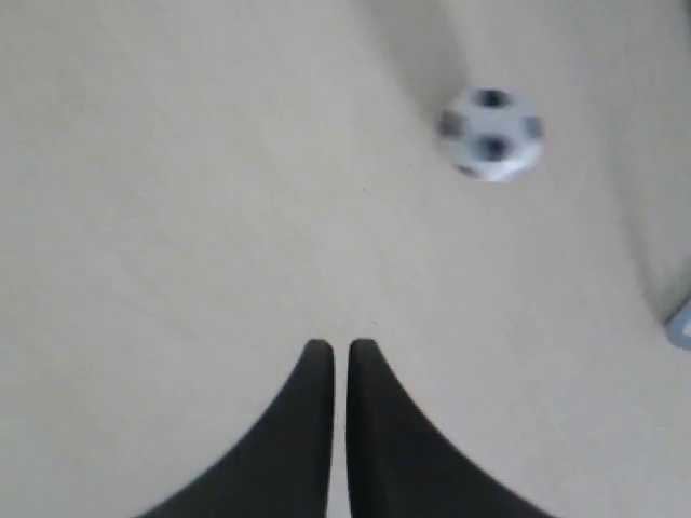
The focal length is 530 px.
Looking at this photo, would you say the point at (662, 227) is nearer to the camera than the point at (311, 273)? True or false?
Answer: False
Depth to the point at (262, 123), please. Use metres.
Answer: 0.177 m
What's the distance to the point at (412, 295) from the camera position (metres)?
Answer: 0.213 m
